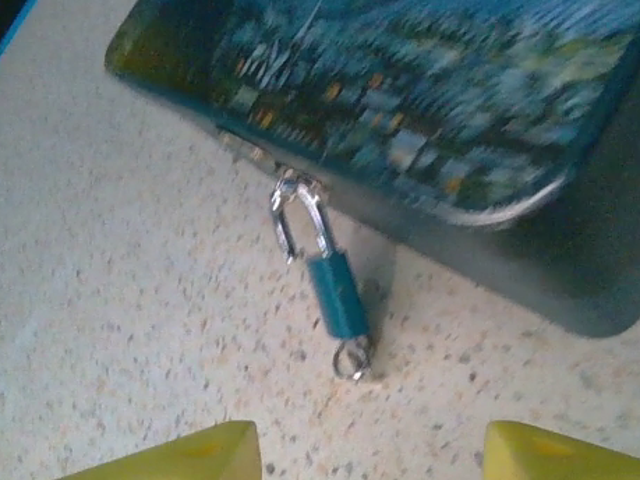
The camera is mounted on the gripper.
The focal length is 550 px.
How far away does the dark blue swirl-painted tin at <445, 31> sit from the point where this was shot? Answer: Depth: 3.8 in.
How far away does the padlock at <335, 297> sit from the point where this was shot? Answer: Depth: 6.0 in.
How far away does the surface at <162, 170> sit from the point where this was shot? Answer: Depth: 11.4 in.
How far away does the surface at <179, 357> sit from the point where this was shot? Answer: Depth: 8.8 in.
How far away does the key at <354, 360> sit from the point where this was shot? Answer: Depth: 6.6 in.
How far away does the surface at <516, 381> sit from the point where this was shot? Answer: Depth: 5.4 in.
